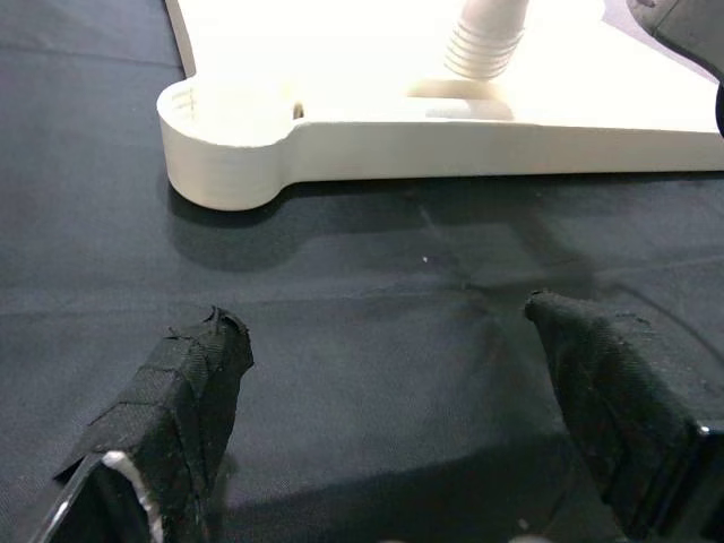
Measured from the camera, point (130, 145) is 21.8 centimetres away.
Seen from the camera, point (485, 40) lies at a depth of 27.8 centimetres.
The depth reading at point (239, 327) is 9.6 centimetres.
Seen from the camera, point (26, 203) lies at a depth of 17.6 centimetres.
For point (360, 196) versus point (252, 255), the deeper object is point (360, 196).
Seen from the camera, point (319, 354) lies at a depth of 16.1 centimetres.
